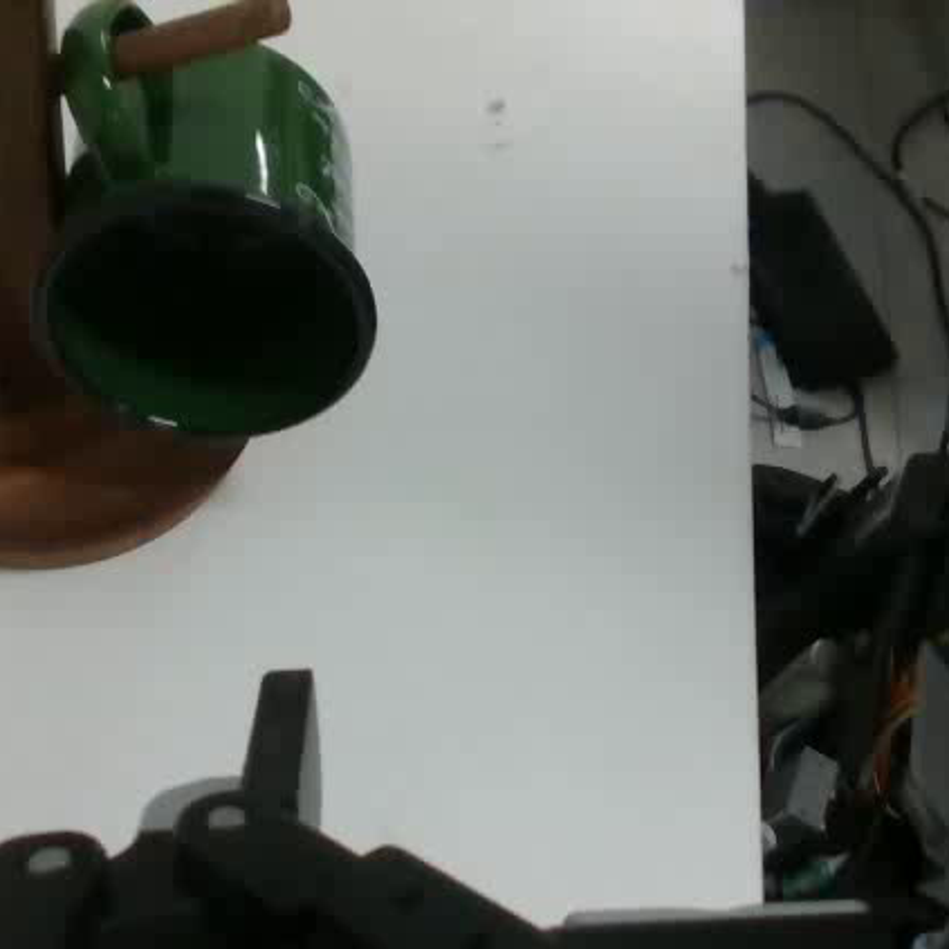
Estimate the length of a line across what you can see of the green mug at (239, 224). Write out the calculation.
Real span ≈ 7.0 cm
Opposite edges: (69, 209), (350, 235)
Apparent span = √((350 − 69)² + (235 − 209)²) = 282 px
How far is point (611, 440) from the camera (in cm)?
48.6
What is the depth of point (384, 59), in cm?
54.6
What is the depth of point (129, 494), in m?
0.43
